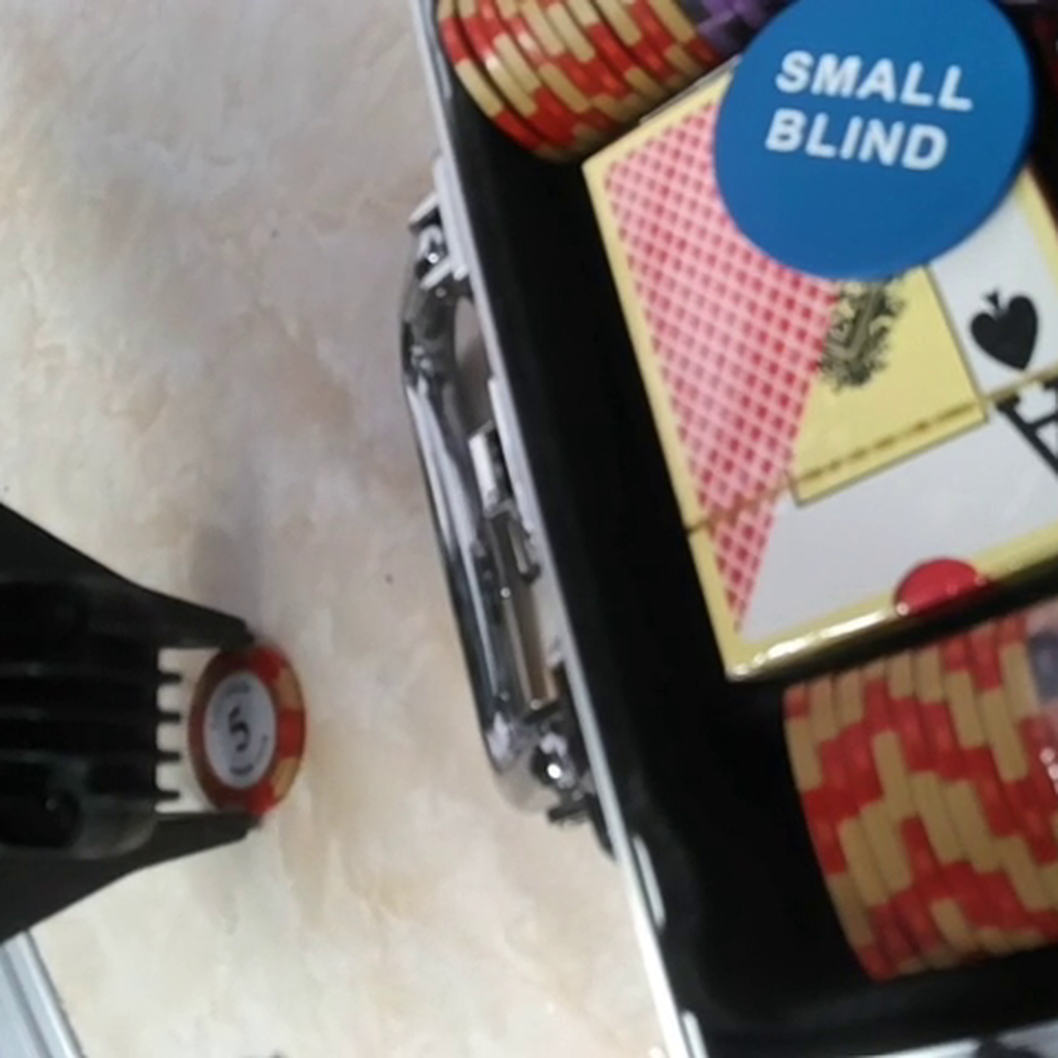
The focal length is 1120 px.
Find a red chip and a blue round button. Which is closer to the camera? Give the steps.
Red chip: pixel (247, 704), depth: about 24.6 cm
Blue round button: pixel (876, 120), depth: about 15.0 cm
Comparison: 15.0 < 24.6
Closer to the camera: blue round button
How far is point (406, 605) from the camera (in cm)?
22.7
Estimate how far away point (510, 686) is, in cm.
20.1
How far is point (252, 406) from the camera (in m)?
0.266
